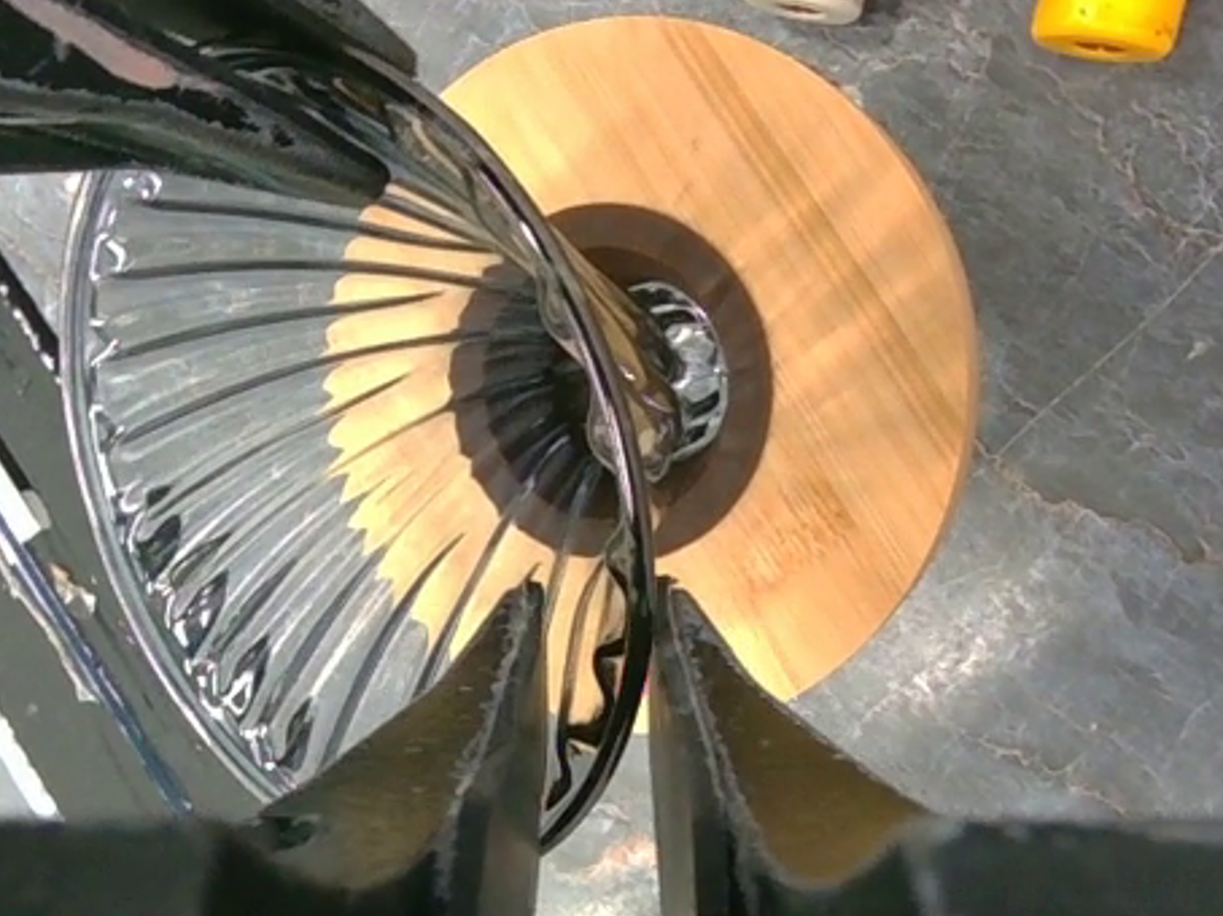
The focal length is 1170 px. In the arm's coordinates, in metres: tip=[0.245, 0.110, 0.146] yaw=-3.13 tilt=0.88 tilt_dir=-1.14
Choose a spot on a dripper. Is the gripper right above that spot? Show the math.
Dripper: at (340, 451)
Going straight down, the gripper lands at: (720, 557)
Gap right in the image ~ -0.062 m
Gap up in the image ~ 0.017 m
Image right, in the arm's axes = (cos(yaw), sin(yaw)) = (cos(-3.13), sin(-3.13)) = (-1.000, -0.012)
Image up, in the arm's axes = (-sin(yaw), cos(yaw)) = (0.012, -1.000)
Move = gap right * image right + gap up * image up = -0.062 * (-1.000, -0.012) + 0.017 * (0.012, -1.000) = (0.062, -0.016) m
New position = tip + move = (0.245, 0.110) + (0.062, -0.016) = (0.307, 0.094) m
Length of the move = sqrt(0.062**2 + (-0.016)**2) = 0.064 m
Lined up (within 0.02 m)? 0.064 >= 0.02, so no
